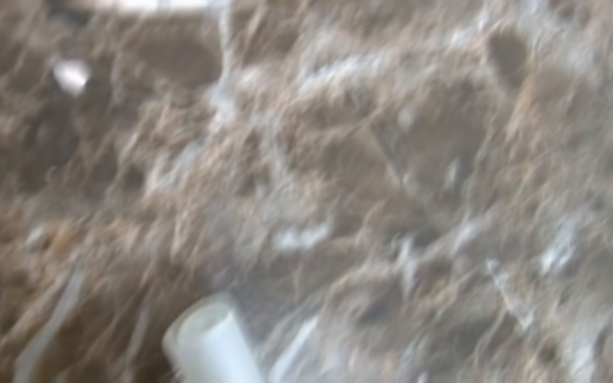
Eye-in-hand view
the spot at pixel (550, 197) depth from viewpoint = 7 inches.
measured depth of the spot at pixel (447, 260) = 6 inches.
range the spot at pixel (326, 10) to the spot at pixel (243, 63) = 1 inch.
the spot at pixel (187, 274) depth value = 4 inches.
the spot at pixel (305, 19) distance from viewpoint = 5 inches.
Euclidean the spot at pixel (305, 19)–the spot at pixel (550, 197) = 4 inches.
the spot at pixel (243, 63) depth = 4 inches.
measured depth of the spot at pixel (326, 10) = 5 inches.
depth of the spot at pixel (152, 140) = 4 inches.
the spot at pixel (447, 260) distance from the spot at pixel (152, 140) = 3 inches.
